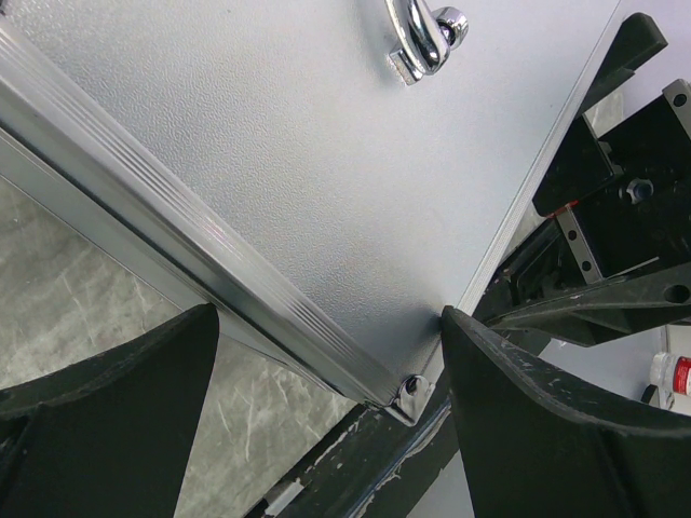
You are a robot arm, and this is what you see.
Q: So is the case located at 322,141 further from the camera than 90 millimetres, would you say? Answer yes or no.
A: yes
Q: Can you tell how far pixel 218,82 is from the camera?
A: approx. 95 millimetres
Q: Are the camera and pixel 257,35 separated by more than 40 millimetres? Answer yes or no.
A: yes
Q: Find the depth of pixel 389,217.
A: approx. 131 millimetres
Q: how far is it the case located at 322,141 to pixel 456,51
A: approx. 62 millimetres
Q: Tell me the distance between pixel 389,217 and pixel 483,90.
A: approx. 61 millimetres
